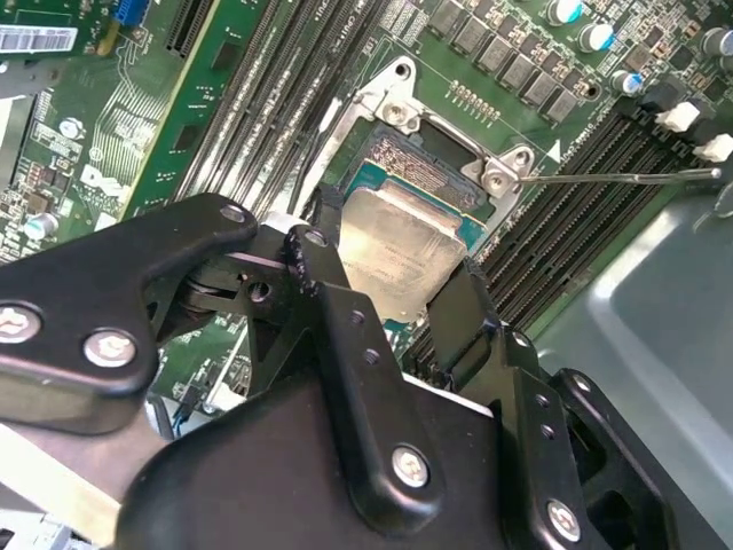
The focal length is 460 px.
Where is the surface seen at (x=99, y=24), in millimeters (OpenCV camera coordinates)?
(-81, -76, 138)

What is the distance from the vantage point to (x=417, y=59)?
15.9 centimetres

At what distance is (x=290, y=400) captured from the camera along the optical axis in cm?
7.0

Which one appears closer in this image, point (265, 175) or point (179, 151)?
point (179, 151)

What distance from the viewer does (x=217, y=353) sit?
0.218 m

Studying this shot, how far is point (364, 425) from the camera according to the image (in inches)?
2.52

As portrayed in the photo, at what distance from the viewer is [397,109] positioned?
164 mm

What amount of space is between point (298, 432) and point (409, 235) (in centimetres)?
8.6

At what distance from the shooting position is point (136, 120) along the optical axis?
0.168 m

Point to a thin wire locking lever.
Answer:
[619,179]

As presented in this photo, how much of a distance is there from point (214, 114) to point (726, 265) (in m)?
0.186

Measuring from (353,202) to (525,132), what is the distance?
3.12 inches

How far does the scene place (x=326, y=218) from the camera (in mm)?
125

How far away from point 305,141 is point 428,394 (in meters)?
0.116

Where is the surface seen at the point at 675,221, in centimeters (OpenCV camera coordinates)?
(12.5, -2.1, 18.1)

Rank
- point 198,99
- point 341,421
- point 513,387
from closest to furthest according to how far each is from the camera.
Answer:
point 341,421, point 513,387, point 198,99

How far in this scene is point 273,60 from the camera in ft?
0.516

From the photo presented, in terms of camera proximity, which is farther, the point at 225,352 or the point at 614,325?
the point at 225,352
